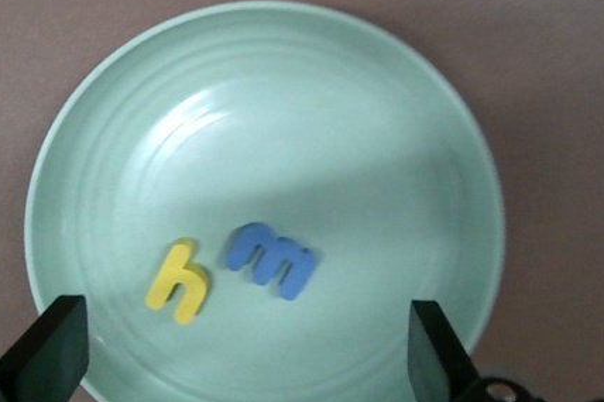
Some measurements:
> Tell me how far the end effector's fingertips are from the green plate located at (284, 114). Use a full sentence.
From the end effector fingertips to the green plate it is 4.1 in.
> hand lined up w/ the yellow small letter to within 2 in? Reply YES or NO.
YES
> How far ahead of your fingertips is the yellow small letter, counting only the way the gripper faces? Use a full sentence.
Projected onto the approach axis, the distance from the fingertips to the yellow small letter comes to 3.1 in.
